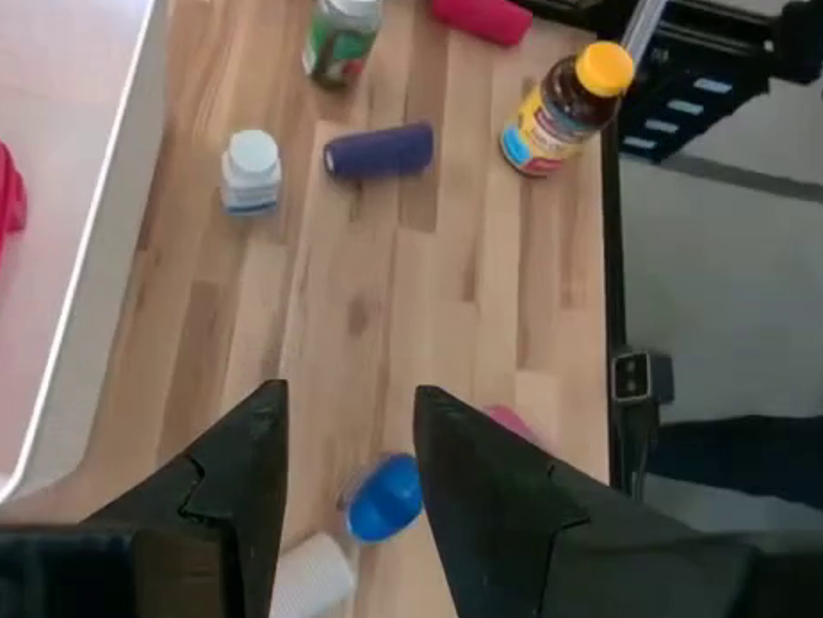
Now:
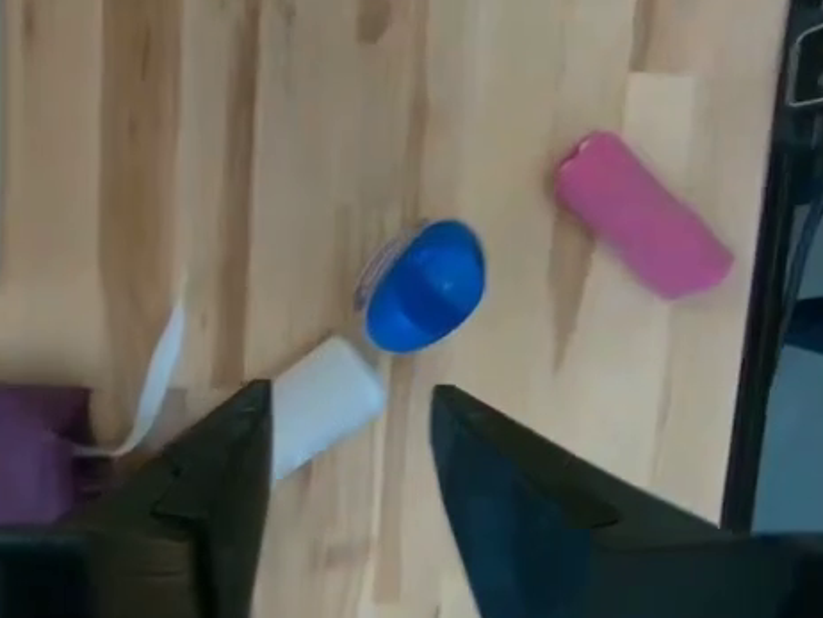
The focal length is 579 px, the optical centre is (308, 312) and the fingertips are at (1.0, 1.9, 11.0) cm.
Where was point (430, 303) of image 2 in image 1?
[393, 505]
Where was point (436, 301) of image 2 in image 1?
[397, 503]
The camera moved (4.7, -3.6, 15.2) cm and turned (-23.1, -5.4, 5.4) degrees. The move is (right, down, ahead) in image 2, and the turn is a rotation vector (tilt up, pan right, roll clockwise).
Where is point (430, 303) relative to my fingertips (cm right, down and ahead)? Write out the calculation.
Same point in image 1: (393, 505)
Lens distortion: small
With the camera's turn undone = (393, 505) rotated by (23.1, 5.4, -5.4) degrees = (452, 255)
Disparity in y = 255 - 303 = -48 px
Pixels from centre = 255 - 312 = -57 px
Depth = (focal length * move down - pixels from centre * move ahead) / disparity = (579 * (-3.6) - (-57) * 15.2) / (-48) = (-2084.4 - (-866.4)) / (-48) = -1218 / (-48) = 25.4 cm
Right of the camera = (x - centre x) * depth / focal length = (430 - 308) * 25.4 / 579 = 5.4 cm
Down from the camera = (y - centre y) * depth / focal length = (303 - 312) * 25.4 / 579 = -0.4 cm
From the fingertips = (right, down, depth) - fingertips = (5.4, -0.4, 25.4) - (1.0, 1.9, 11.0) = (4.4, -2.3, 14.4) cm
Between the fingers? no
